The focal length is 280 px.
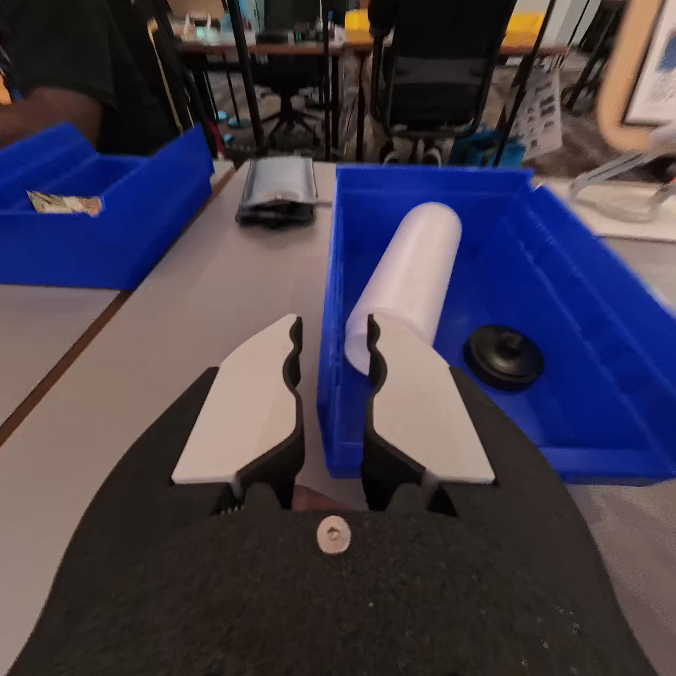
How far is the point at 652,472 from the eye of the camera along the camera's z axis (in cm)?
16.3

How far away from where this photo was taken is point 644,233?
40.9 centimetres

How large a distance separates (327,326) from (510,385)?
6.98 inches

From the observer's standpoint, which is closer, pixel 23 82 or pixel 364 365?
pixel 364 365

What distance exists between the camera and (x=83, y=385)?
0.25 meters

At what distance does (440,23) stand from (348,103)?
1670 millimetres

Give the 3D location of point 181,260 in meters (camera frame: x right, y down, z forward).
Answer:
(-0.201, -0.100, 0.366)

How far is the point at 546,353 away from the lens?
257 millimetres

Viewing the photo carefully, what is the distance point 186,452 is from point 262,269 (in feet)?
1.03

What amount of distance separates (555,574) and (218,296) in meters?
0.34

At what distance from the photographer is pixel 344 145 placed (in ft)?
8.10

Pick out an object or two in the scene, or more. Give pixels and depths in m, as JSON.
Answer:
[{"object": "dark grey pouch", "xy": [277, 193], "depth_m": 0.403}, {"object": "black lid", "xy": [504, 358], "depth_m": 0.248}, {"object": "blue bin", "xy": [570, 351], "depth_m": 0.233}, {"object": "white bottle", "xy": [409, 277], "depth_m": 0.237}]

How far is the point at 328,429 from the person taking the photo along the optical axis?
0.497 ft

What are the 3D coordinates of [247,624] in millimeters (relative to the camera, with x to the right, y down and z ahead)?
(-13, 40, 40)

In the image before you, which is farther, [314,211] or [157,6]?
[157,6]

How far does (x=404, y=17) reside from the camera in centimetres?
114.0

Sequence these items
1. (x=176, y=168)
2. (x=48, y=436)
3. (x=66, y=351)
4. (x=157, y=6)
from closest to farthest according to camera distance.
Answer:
1. (x=48, y=436)
2. (x=66, y=351)
3. (x=176, y=168)
4. (x=157, y=6)

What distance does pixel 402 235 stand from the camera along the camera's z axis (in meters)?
0.29
